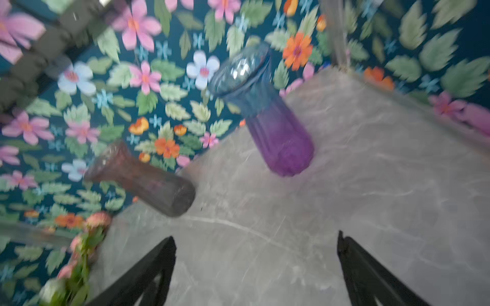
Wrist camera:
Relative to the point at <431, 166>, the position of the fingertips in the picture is lower.
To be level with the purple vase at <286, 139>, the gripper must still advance 0.198 metres.
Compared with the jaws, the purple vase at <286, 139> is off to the right.
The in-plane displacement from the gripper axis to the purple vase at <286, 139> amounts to 0.054 metres to the right and 0.025 metres down.
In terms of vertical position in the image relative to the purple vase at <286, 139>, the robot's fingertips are further down.
